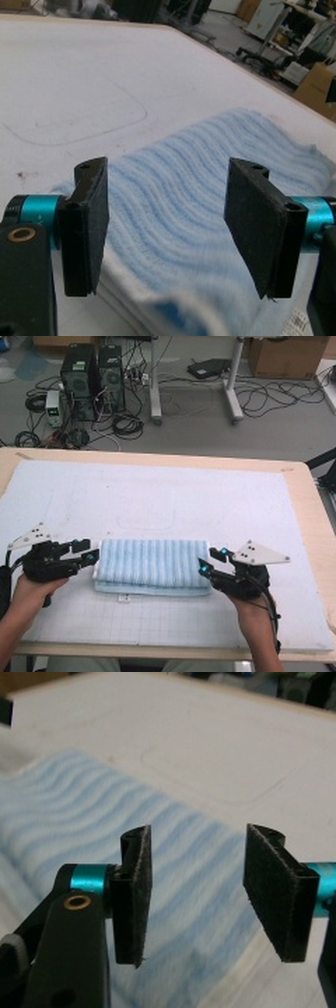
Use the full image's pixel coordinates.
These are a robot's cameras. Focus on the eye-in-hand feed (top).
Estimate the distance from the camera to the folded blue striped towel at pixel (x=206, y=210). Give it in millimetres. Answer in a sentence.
I'd estimate 219 mm.
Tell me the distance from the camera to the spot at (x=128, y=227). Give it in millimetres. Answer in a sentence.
The camera is 180 mm from the spot at (x=128, y=227).
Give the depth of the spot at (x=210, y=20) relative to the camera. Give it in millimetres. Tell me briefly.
4051 mm, roughly.
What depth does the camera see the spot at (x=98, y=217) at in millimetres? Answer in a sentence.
The depth is 84 mm.
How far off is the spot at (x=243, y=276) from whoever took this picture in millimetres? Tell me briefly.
Close to 178 mm.
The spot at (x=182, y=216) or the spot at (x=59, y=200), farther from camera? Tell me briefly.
Probably the spot at (x=182, y=216).
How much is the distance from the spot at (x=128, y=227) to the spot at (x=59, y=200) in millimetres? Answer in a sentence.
It's about 106 mm.
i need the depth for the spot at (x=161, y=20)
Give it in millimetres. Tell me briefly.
Approximately 3055 mm.
